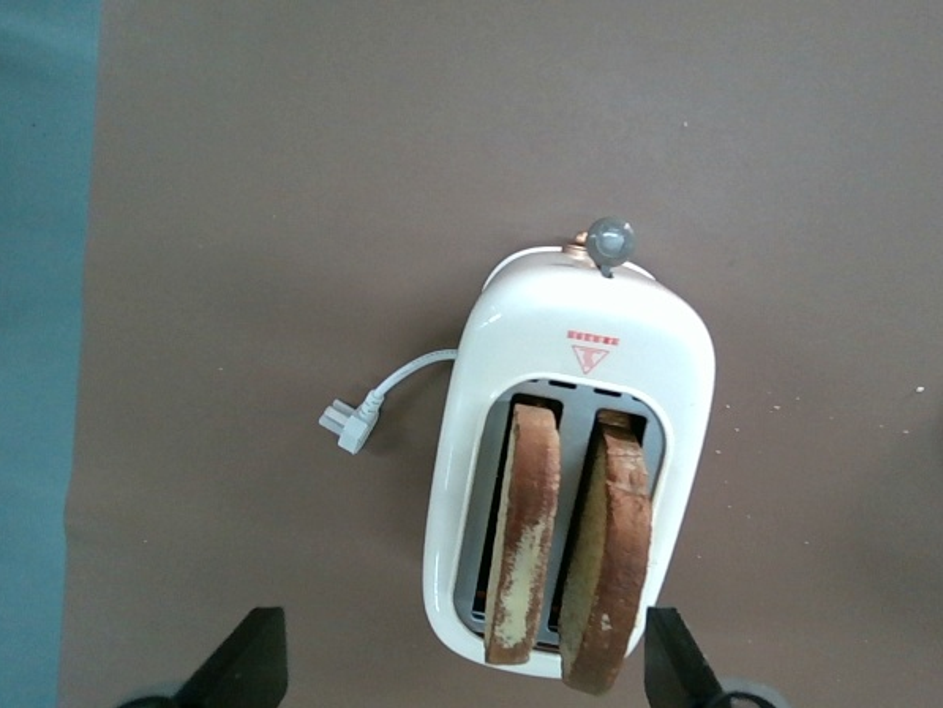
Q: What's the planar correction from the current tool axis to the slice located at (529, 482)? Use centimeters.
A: Shift 1.9 cm right and 2.1 cm up.
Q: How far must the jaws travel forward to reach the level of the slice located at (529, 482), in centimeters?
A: Approx. 6.4 cm.
